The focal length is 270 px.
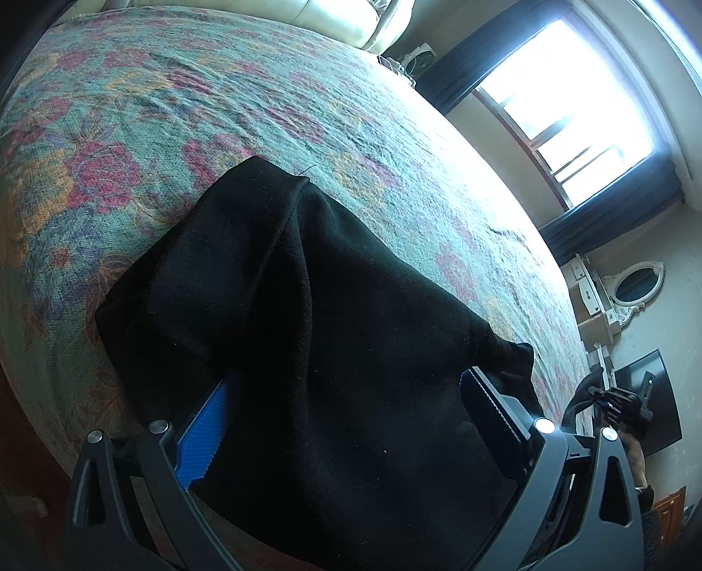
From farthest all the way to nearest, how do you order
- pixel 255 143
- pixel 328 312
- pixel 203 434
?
pixel 255 143 > pixel 328 312 > pixel 203 434

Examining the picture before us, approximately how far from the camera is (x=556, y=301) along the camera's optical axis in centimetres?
75.7

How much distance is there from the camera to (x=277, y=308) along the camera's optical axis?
126mm

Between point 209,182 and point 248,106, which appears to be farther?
point 248,106

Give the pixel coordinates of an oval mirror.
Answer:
[635,286]

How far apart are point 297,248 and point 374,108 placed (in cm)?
47.5

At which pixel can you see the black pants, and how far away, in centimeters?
(306,316), 12.6 centimeters

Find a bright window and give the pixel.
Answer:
[566,101]

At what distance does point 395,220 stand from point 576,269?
10.636 ft

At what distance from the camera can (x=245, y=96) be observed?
0.24m

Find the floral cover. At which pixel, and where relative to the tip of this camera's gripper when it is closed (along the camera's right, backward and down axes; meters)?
(175, 110), offset (-0.168, -0.039, -0.210)

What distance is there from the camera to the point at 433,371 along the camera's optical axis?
0.17 meters

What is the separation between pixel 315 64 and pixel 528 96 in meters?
3.17

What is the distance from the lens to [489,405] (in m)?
0.08

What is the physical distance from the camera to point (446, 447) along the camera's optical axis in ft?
0.52

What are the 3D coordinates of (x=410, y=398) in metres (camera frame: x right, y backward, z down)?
(0.038, -0.159, 0.066)

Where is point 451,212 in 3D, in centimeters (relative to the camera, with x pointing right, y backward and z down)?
(15.8, -39.0, -12.7)

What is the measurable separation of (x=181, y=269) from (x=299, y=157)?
6.90 inches

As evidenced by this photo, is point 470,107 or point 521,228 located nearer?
point 521,228

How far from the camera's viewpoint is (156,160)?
0.14 m

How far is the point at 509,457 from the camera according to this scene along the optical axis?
6.3 centimetres
